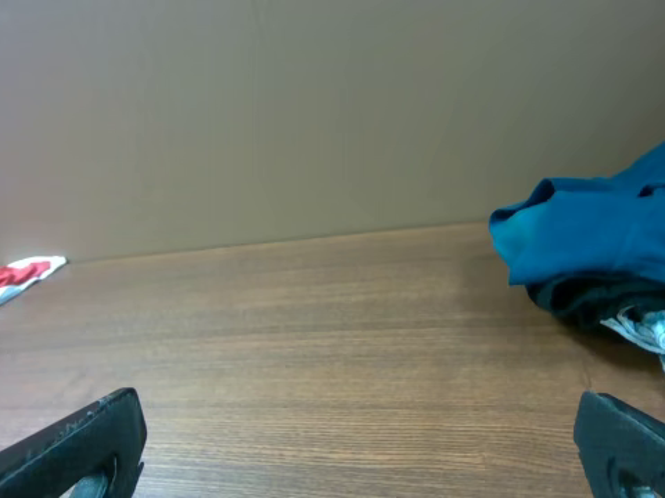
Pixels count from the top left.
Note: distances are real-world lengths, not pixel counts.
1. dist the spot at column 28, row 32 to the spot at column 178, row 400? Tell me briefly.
Around 0.527 m, point to point.
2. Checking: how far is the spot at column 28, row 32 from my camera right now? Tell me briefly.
Around 0.610 m.
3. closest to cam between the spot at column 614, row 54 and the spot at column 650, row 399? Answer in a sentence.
The spot at column 650, row 399 is in front.
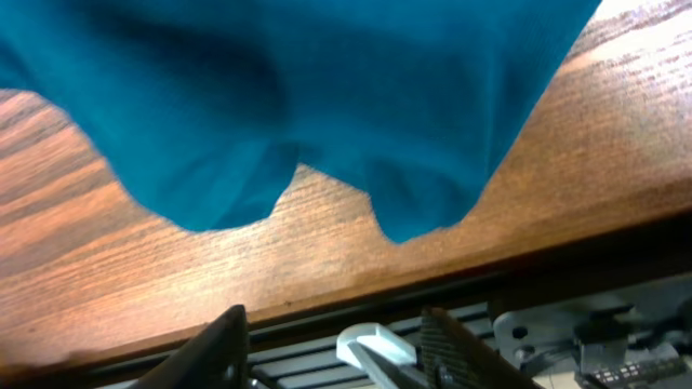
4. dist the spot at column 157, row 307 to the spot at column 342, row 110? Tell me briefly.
Around 0.157 m, point to point.
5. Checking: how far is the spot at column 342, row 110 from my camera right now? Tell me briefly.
Around 0.103 m.
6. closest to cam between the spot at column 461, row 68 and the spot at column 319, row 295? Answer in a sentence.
The spot at column 461, row 68 is in front.
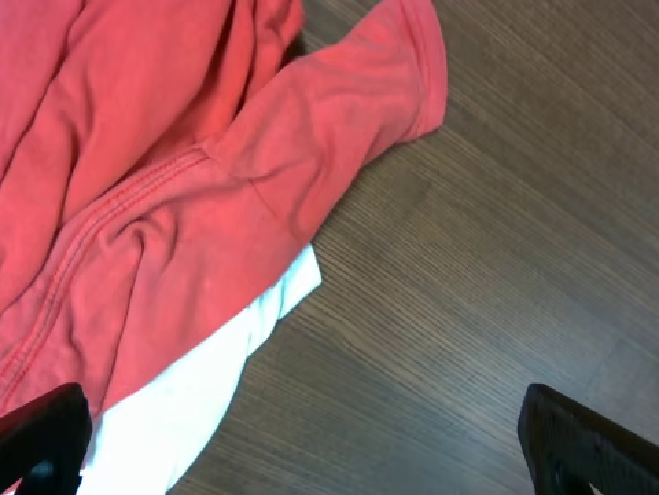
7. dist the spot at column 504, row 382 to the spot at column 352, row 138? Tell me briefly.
Around 0.171 m, point to point.
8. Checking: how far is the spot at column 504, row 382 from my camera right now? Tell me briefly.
Around 0.267 m.
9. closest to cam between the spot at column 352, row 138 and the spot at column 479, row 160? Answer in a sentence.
The spot at column 352, row 138 is in front.
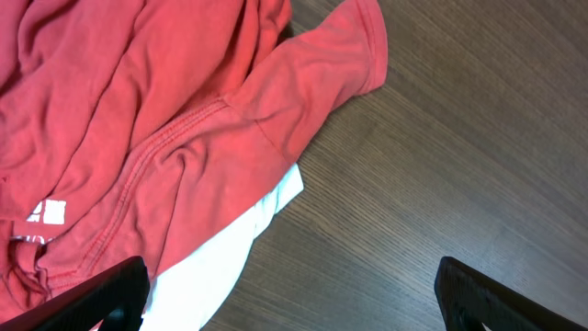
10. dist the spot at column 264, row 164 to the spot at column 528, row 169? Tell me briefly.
Around 0.257 m, point to point.
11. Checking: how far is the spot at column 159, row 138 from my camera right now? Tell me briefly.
Around 0.183 m.
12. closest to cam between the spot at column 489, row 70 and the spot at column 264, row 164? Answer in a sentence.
The spot at column 264, row 164 is in front.
